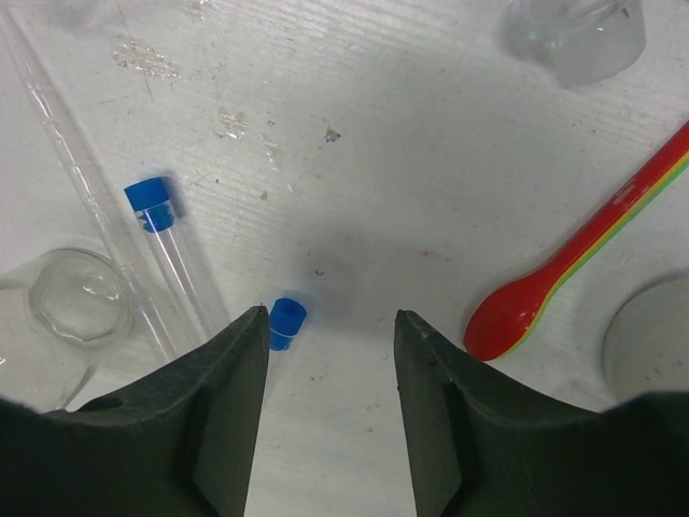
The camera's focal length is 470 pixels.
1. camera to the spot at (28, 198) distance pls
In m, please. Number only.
0.168
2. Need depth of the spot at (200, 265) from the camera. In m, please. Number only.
0.175
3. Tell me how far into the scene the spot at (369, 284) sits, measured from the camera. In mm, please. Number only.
175
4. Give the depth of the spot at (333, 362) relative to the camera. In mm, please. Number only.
188
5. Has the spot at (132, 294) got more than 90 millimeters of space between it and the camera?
yes
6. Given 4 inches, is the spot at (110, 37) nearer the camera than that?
no
